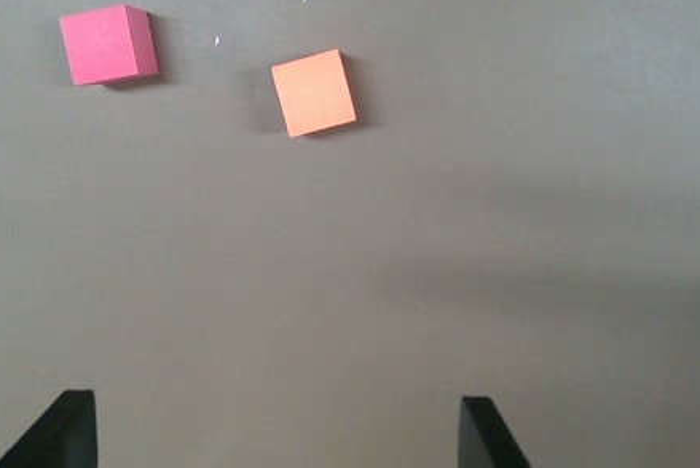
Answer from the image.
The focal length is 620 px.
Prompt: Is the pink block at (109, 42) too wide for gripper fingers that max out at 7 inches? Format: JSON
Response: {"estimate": false}

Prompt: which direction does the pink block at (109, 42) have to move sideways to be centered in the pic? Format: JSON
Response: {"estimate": "right"}

